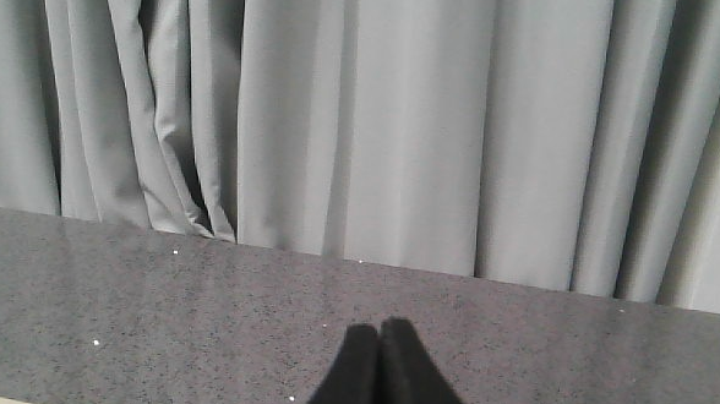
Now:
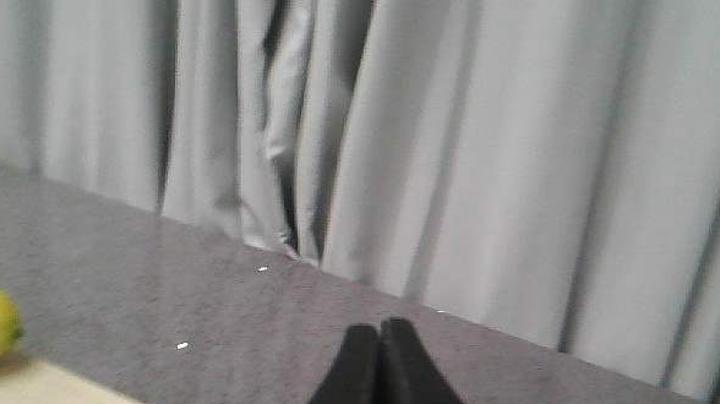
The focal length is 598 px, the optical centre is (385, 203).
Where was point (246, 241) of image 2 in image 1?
[156, 227]
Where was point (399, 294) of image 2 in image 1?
[318, 252]
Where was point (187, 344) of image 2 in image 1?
[102, 340]
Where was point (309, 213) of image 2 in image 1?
[214, 188]
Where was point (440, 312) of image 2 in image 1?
[360, 262]
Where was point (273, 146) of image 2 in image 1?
[166, 124]
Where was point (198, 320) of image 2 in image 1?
[112, 313]
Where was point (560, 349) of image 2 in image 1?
[474, 274]
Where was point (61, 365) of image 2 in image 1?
out of view
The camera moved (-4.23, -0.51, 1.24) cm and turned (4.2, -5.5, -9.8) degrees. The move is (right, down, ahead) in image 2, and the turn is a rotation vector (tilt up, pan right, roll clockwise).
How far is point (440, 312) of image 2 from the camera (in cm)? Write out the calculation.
Match in image 1: (360, 262)
Lens distortion: small
With the camera's turn undone = (360, 262) rotated by (-4.2, 5.5, 9.8) degrees = (404, 306)
Shift in x = 404 − 440 = -36 px
Pixels from centre = 404 − 385 = 19 px
Depth = (focal length × move right − pixels from centre × move ahead) / shift = (598 × (-4.23) − 19 × 1.24) / (-36) = (-2529.54 − 23.56) / (-36) = -2553.1 / (-36) = 70.9 cm
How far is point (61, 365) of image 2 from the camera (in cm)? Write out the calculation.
Match in image 1: out of view, so can't triangulate
Depth ≈ 48.2 cm
